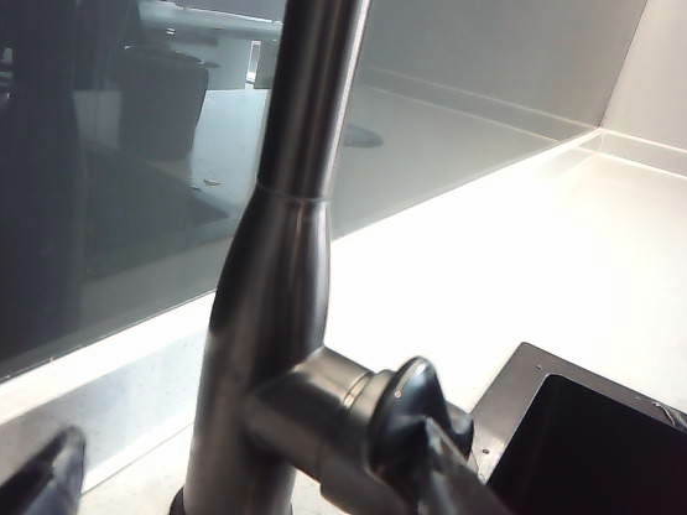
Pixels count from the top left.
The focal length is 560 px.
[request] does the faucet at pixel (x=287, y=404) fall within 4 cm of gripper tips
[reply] No
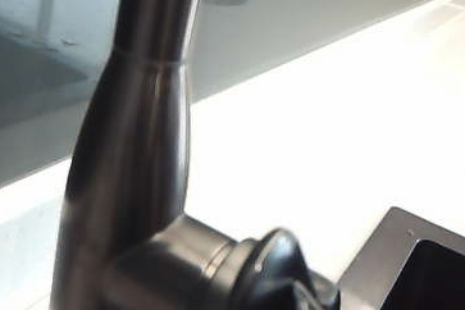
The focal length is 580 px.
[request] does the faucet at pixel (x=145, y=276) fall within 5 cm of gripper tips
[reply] No
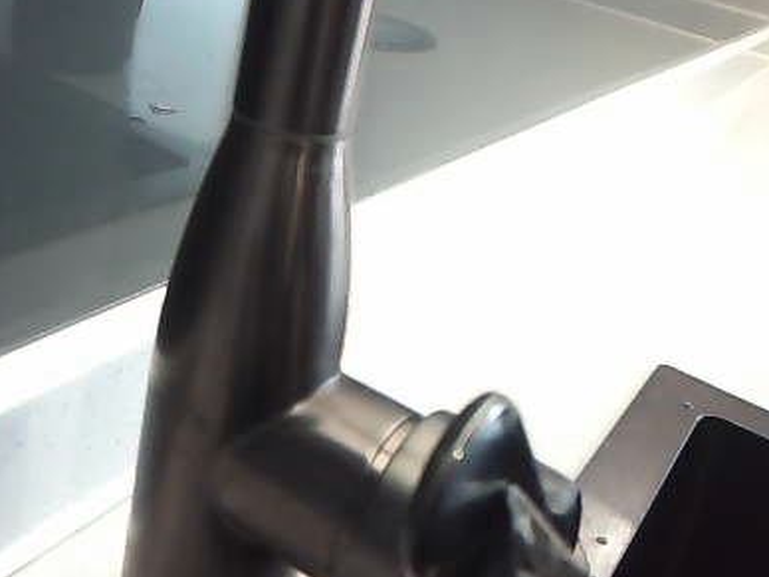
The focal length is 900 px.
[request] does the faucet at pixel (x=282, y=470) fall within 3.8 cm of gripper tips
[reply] No
